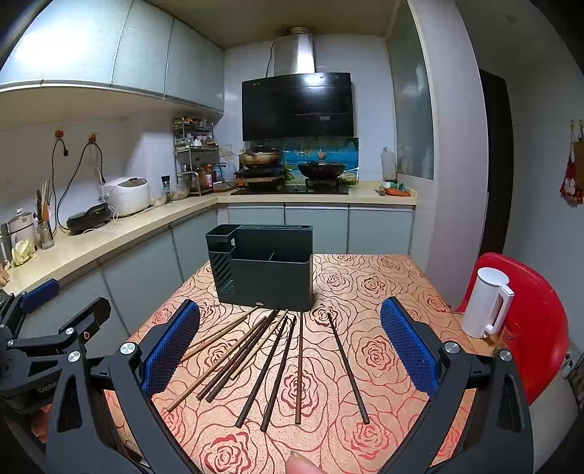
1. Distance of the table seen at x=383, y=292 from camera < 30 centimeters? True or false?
False.
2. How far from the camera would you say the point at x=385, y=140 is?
151.5 centimeters.
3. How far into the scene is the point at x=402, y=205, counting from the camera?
114.2 centimeters.
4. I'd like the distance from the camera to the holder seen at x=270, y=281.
43.7 centimeters.
